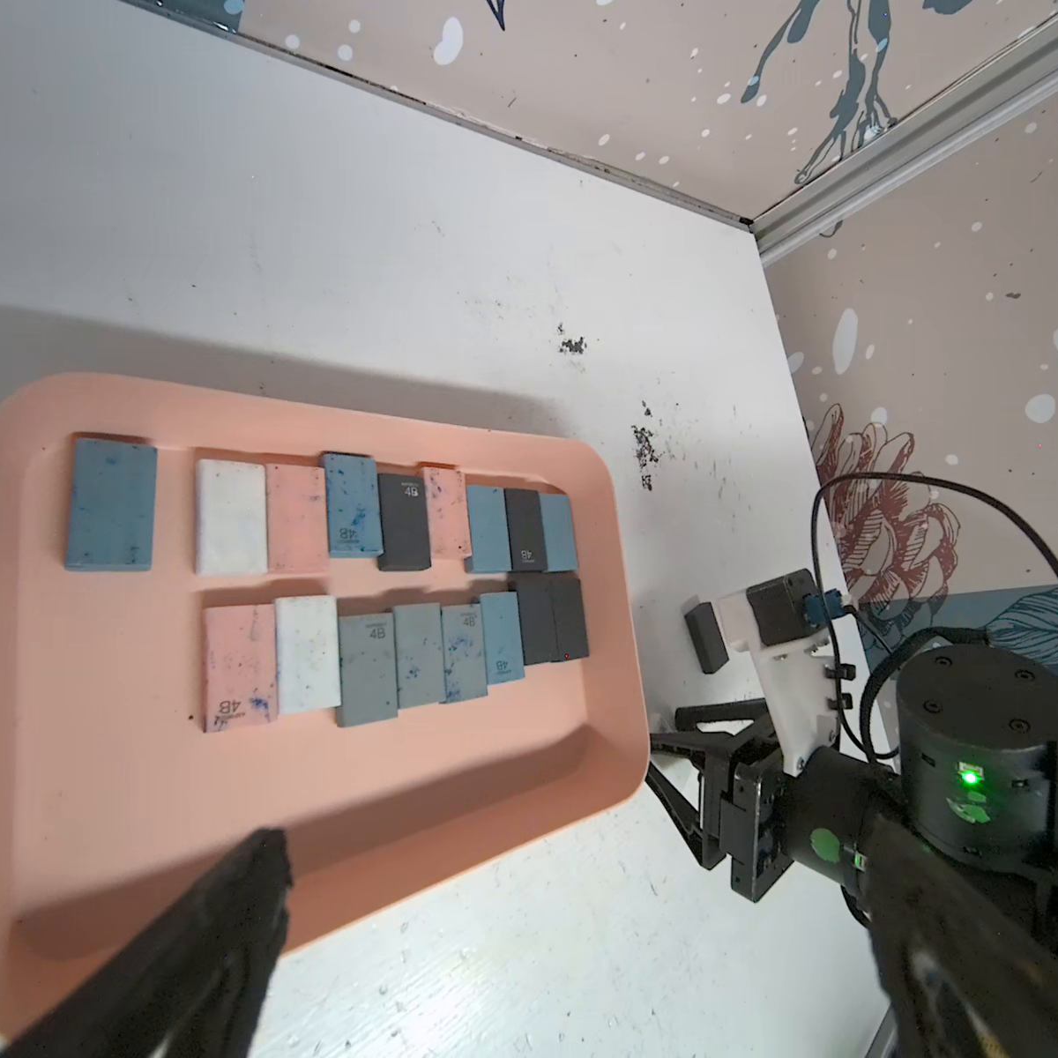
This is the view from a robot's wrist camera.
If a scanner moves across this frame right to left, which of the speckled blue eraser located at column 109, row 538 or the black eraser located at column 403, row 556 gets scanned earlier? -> the black eraser
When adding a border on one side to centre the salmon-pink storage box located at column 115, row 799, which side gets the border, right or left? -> left
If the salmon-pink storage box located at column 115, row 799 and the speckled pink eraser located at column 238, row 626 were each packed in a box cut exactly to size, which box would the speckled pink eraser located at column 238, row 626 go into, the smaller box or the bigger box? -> the smaller box
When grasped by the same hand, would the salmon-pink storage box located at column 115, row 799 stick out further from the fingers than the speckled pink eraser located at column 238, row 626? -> yes
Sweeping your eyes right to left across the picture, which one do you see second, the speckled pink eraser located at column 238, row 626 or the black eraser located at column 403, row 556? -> the speckled pink eraser
